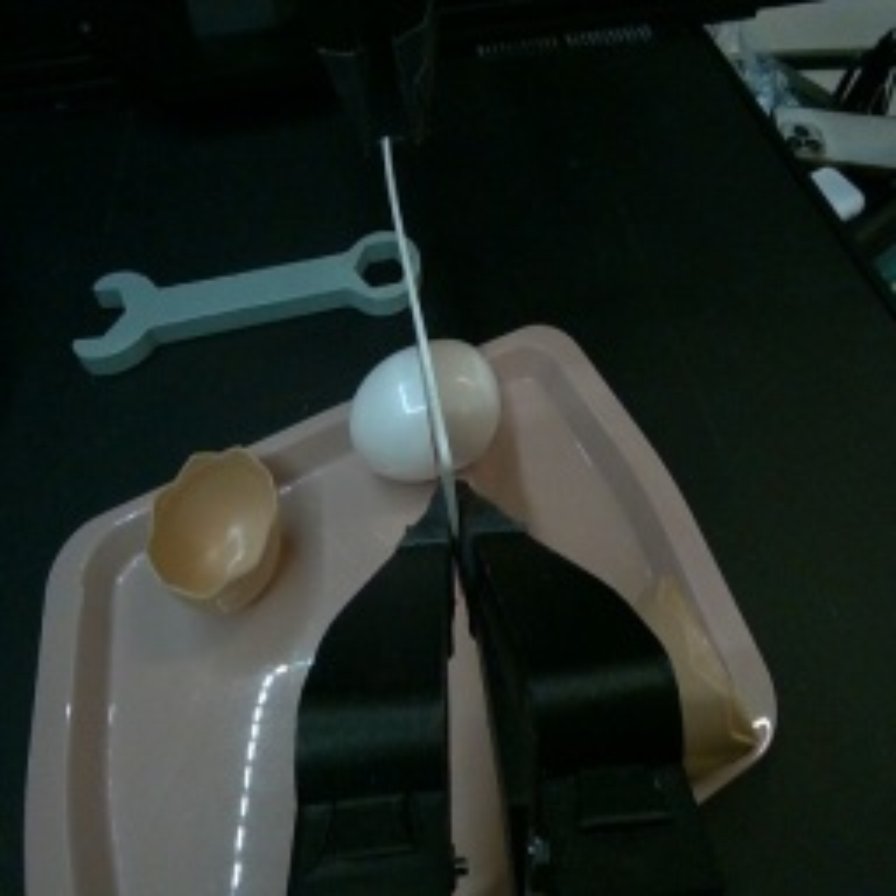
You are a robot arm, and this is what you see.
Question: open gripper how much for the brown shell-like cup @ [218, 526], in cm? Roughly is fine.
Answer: 4 centimetres

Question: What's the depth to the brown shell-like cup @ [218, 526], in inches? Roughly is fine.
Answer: 8 inches

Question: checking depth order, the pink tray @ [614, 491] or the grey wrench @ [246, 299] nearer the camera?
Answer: The pink tray

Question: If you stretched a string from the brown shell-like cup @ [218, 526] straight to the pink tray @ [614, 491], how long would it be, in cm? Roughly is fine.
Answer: 15 centimetres

